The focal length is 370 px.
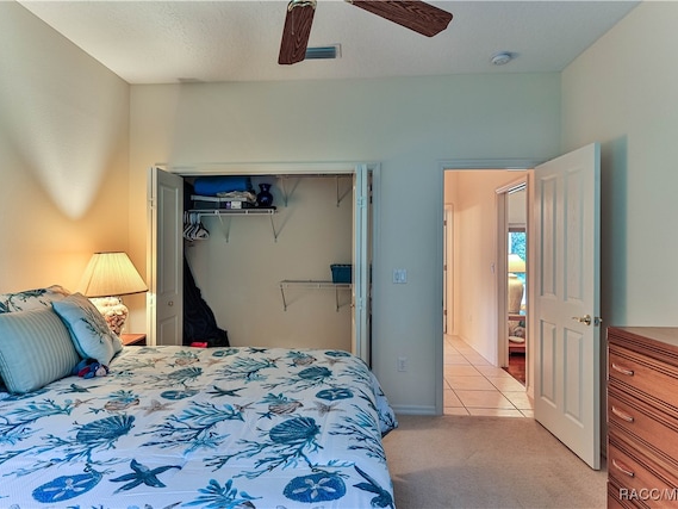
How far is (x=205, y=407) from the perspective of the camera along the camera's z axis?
139cm

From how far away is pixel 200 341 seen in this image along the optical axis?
12.2 feet

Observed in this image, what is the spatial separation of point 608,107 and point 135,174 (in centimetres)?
359

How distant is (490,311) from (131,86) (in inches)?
176

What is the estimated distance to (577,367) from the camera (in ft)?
8.10

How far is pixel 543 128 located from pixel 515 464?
2.47 metres

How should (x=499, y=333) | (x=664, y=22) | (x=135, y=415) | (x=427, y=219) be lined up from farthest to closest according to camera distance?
(x=499, y=333)
(x=427, y=219)
(x=664, y=22)
(x=135, y=415)

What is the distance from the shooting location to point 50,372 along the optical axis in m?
1.62

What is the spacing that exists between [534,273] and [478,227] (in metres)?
2.16

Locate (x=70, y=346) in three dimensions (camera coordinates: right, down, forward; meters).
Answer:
(-1.30, 0.44, 1.76)

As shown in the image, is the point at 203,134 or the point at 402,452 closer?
the point at 402,452

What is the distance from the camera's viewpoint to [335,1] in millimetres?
2102

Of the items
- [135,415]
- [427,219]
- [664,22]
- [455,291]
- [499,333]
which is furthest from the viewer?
[455,291]

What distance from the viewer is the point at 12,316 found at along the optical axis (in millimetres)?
1585

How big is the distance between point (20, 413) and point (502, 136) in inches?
133

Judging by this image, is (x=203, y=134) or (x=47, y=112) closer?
(x=47, y=112)

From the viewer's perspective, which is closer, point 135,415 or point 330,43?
point 135,415

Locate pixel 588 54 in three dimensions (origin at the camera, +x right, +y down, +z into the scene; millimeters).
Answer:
(1747, -1408, 2687)

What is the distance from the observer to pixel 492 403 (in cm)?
335

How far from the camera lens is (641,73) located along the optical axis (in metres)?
2.19

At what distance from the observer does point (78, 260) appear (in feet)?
8.49

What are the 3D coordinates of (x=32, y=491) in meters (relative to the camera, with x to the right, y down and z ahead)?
(-0.75, 0.58, 0.89)

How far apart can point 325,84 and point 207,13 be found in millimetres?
1135
